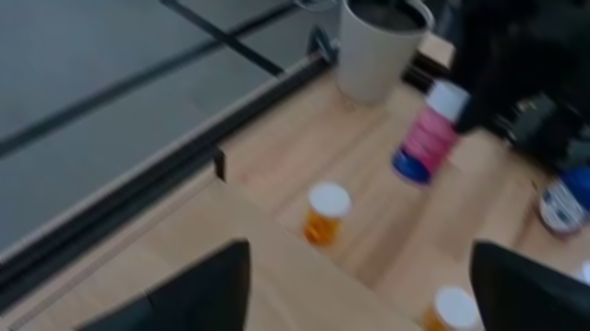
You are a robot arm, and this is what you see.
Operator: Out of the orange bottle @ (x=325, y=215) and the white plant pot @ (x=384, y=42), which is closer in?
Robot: orange bottle
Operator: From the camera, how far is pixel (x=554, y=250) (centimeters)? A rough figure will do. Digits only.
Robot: 55
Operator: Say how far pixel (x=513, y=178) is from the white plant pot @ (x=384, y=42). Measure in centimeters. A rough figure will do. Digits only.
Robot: 28
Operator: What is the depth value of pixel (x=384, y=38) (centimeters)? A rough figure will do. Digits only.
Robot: 60
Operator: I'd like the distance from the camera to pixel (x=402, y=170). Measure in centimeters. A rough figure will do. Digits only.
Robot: 33
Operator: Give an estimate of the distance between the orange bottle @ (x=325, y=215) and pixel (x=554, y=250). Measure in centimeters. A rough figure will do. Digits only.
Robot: 33
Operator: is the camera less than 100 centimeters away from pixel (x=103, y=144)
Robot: no
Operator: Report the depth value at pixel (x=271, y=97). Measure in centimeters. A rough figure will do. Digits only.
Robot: 66
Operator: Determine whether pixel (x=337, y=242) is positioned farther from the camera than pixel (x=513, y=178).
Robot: no
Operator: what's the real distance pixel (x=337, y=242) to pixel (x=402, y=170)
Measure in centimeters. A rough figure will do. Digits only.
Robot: 21
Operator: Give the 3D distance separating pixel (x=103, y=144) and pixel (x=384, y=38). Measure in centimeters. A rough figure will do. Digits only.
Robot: 134
